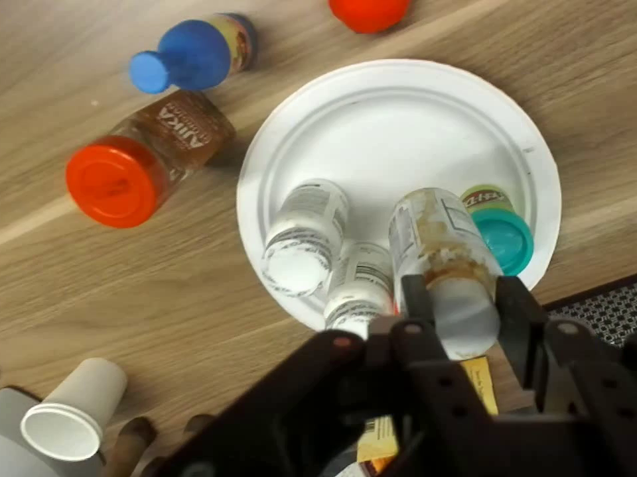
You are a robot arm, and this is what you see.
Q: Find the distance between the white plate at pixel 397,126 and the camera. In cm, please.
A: 31.5 centimeters
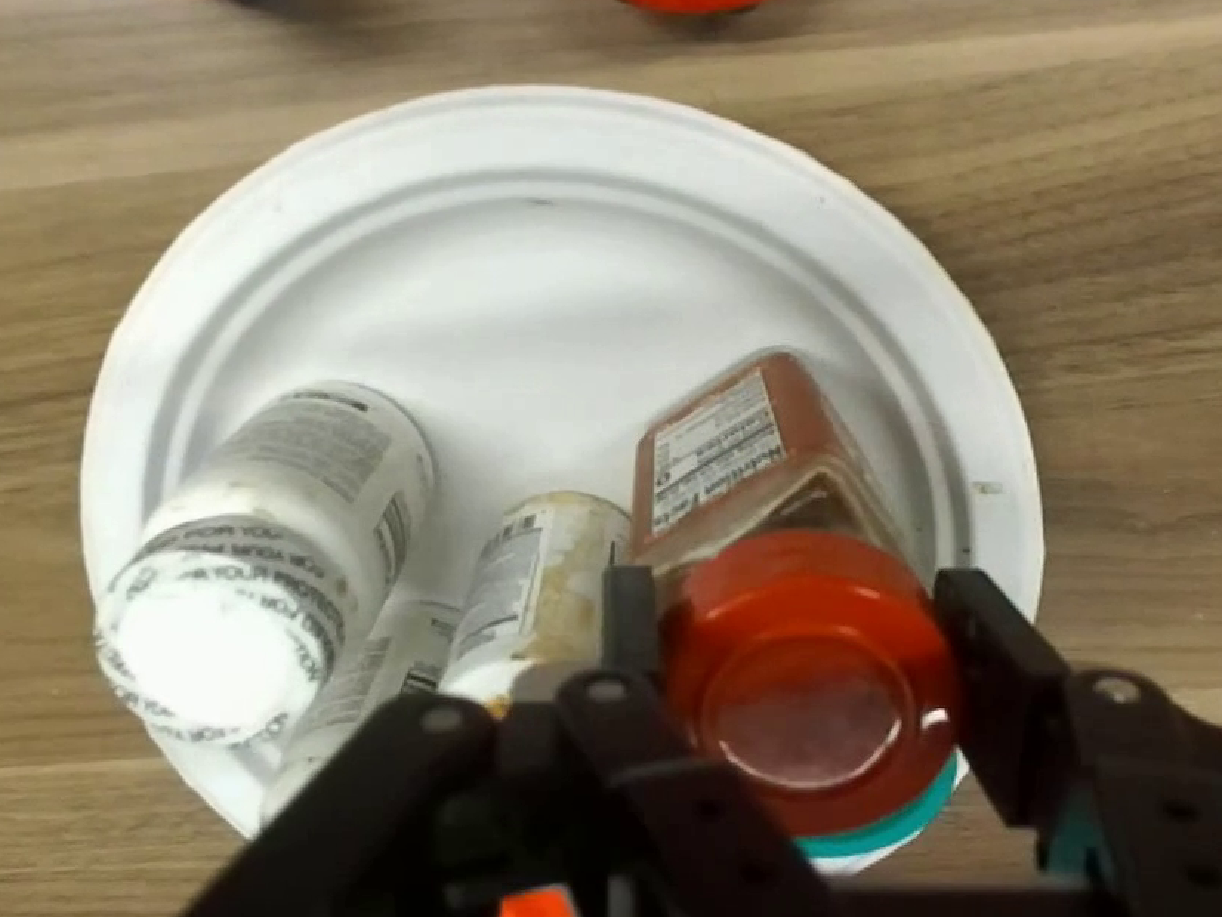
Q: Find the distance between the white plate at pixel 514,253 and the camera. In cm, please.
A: 23.3 centimeters
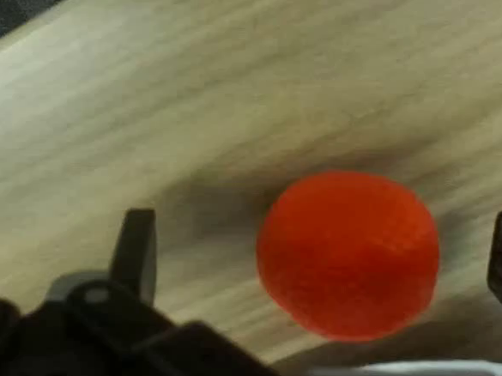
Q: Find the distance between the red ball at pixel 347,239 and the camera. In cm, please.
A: 13.8 centimeters
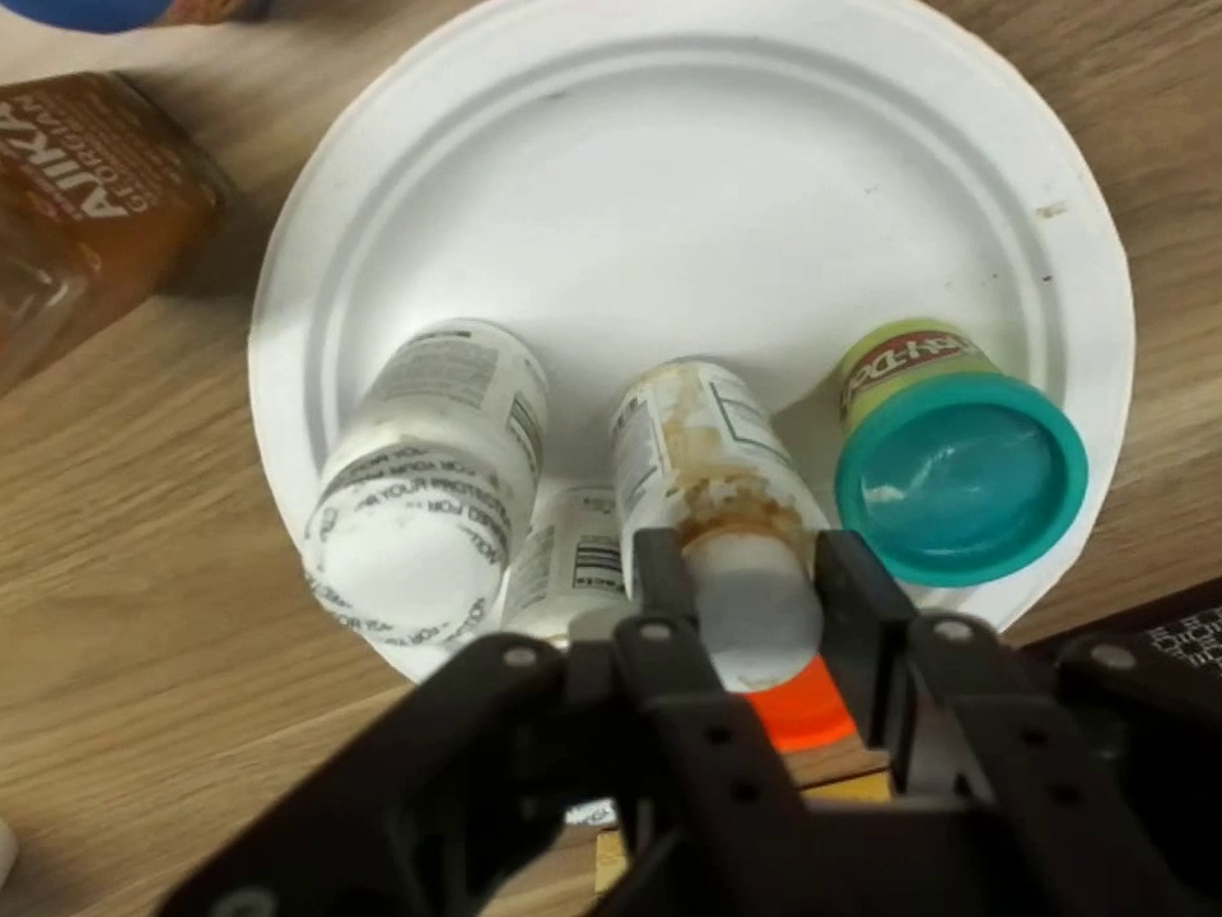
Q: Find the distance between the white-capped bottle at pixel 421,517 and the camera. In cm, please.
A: 17.7 centimeters
